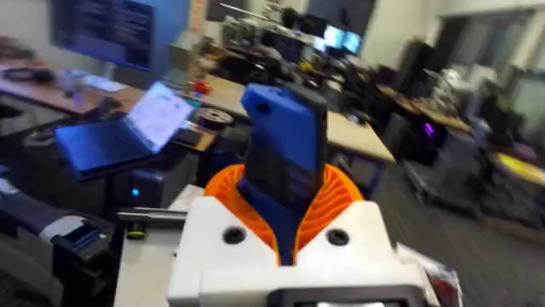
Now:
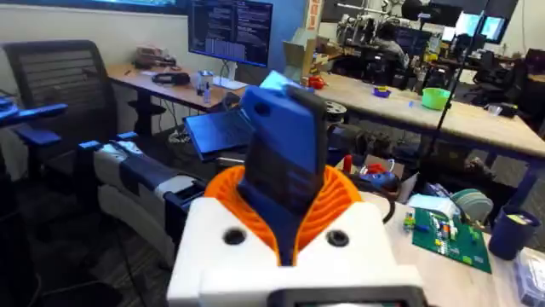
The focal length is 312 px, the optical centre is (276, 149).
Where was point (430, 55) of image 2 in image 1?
[305, 63]
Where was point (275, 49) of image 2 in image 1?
[158, 52]
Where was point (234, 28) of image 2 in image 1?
[110, 26]
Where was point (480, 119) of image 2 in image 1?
[342, 127]
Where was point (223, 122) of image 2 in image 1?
[103, 134]
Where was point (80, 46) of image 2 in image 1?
out of view
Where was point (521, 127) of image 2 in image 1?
[371, 134]
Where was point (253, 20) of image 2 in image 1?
[132, 21]
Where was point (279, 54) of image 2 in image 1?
[162, 57]
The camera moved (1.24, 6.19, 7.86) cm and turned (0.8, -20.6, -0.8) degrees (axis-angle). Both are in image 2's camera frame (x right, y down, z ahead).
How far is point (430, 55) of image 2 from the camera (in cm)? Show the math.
Same point in image 1: (305, 63)
Lens distortion: small
Corrected for the turn = (305, 63) rotated by (-0.8, 20.6, 0.8) degrees = (429, 60)
Parallax in y = 60 - 55 = 5 px, too small to triangulate
Depth by eye ≈ 488.0 cm
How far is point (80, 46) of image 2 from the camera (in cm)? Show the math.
Same point in image 1: out of view, so can't triangulate
Depth by eye ≈ 167.7 cm
